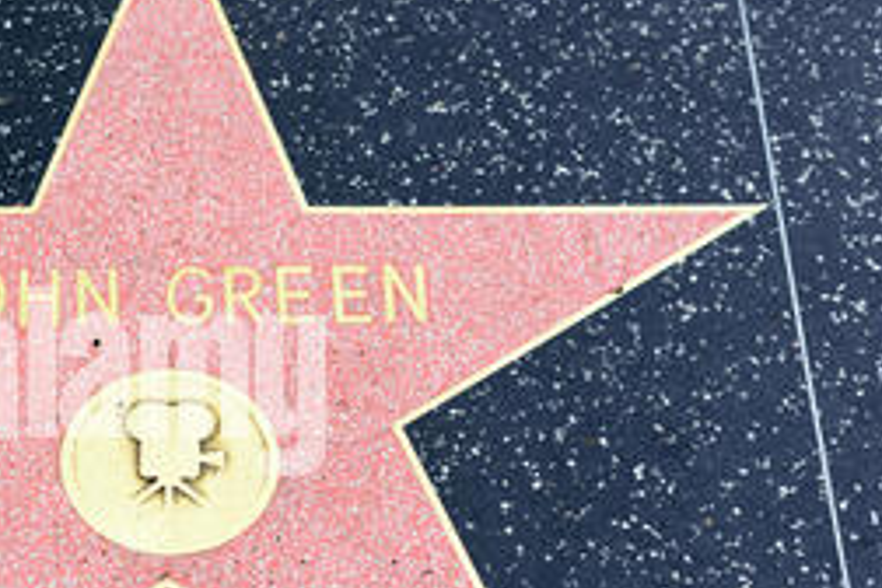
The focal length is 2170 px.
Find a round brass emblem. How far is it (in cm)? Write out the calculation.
Position in the image: (169, 463)
Opposite edges: (64, 460), (278, 463)
Apparent size = sqrt((278 - 64)^2 + (463 - 460)^2) = 214 px
True size ≈ 15.4 cm
Distance = focal length * true size / apparent size = 2170 * 15.4 / 214 = 156.2 cm
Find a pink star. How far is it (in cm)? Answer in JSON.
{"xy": [152, 222], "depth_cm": 164.4}
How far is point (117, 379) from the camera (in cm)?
158.8
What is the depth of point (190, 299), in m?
1.615
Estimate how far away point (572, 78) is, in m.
1.701
